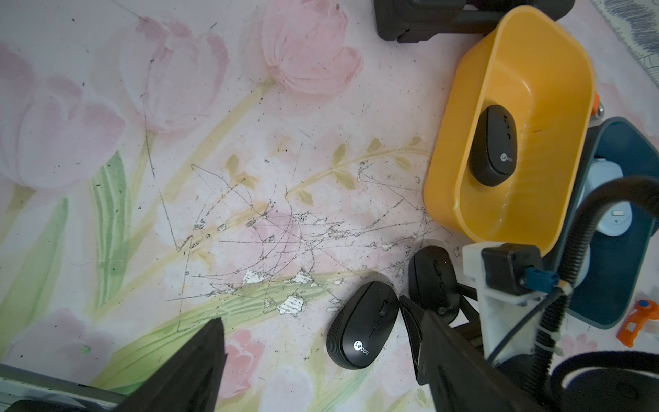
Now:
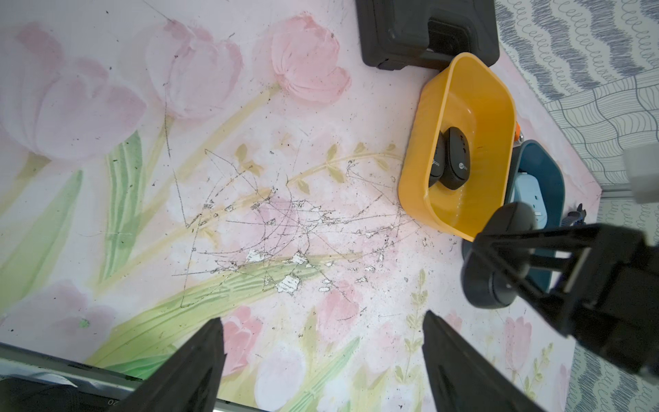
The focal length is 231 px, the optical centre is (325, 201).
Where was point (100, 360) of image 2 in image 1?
[104, 382]
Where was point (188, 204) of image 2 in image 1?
[177, 226]
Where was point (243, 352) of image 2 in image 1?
[245, 375]
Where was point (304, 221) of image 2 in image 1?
[307, 236]
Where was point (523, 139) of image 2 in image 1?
[604, 114]
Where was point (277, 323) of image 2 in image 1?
[280, 346]
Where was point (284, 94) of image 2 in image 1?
[279, 90]
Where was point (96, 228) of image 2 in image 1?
[88, 256]
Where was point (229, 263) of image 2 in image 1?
[225, 286]
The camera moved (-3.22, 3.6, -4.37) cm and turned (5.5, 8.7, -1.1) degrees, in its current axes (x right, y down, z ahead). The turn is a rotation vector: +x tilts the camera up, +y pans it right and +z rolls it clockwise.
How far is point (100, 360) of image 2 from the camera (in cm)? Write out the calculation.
Match in image 1: (104, 382)
Lens distortion: small, but non-square pixels can throw off triangulation
Depth by eye ≈ 20.5 cm
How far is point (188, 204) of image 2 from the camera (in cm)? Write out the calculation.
Match in image 1: (177, 226)
Lens distortion: small
Without the rotation = (177, 226) rotated by (-5.5, -8.7, 1.1) degrees = (118, 250)
Parallax in x = 118 − 188 = -70 px
Pixels from centre = 118 − 325 = -207 px
Depth = (focal length × move right − pixels from centre × move ahead) / parallax = (231 × (-3.22) − (-207) × (-4.37)) / (-70) = (-743.82 − 904.59) / (-70) = -1648.41 / (-70) = 23.5 cm
